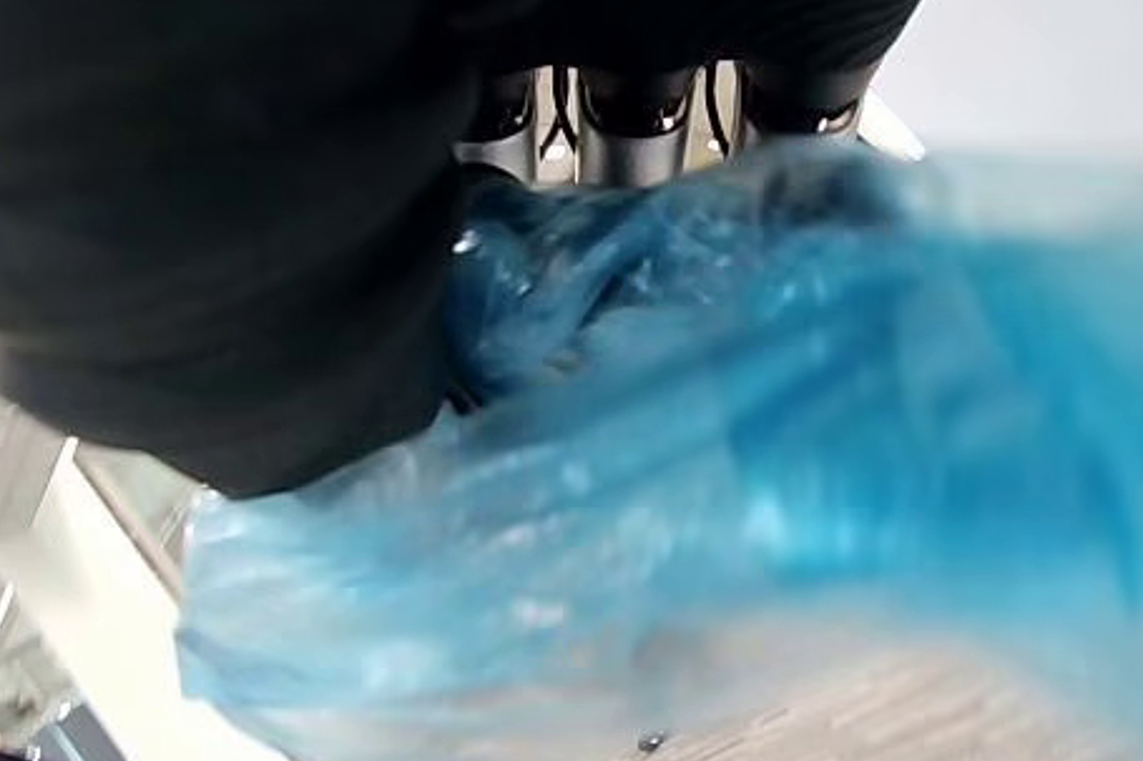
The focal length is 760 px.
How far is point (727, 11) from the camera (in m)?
0.076
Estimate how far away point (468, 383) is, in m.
0.088
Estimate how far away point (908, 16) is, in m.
0.086
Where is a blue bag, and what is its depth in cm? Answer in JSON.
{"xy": [822, 400], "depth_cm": 8.0}
